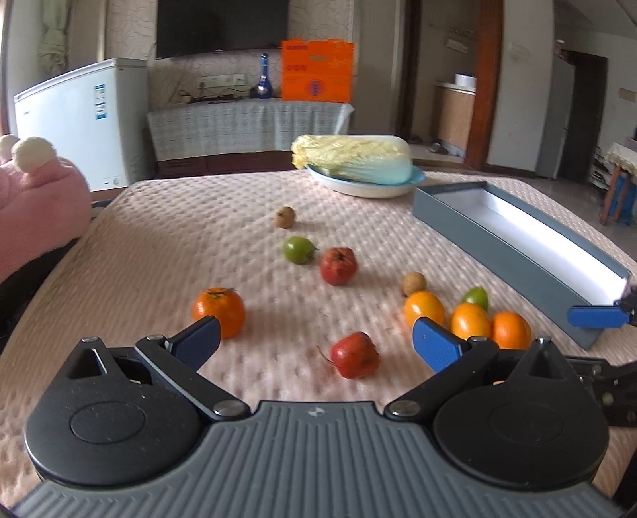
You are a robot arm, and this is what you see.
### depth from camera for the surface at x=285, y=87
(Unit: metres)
1.48

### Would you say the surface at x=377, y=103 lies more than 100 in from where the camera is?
Nope

